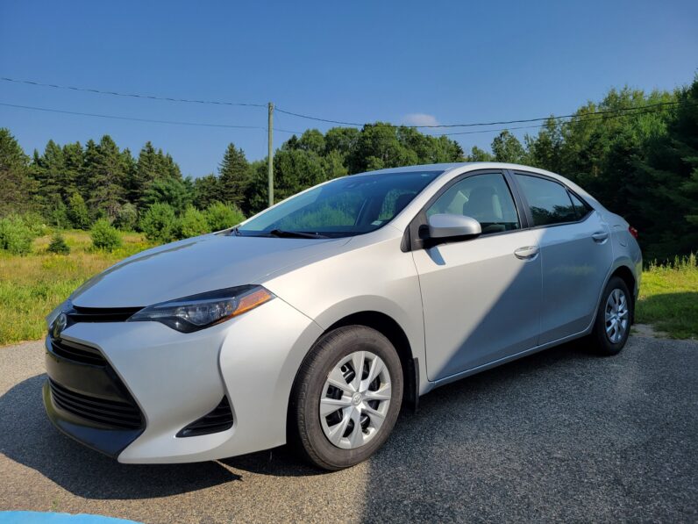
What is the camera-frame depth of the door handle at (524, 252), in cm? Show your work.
Opposite edges: (514, 254), (538, 251)
Physical size parallel to the image plane ≈ 14.4 cm
Size in the image = √((538 − 514)² + (254 − 251)²) = 24 px
Focal length ≈ 520 px
Distance = focal length × physical size / size in the image = 520 × 14.4 / 24 = 312.0 cm
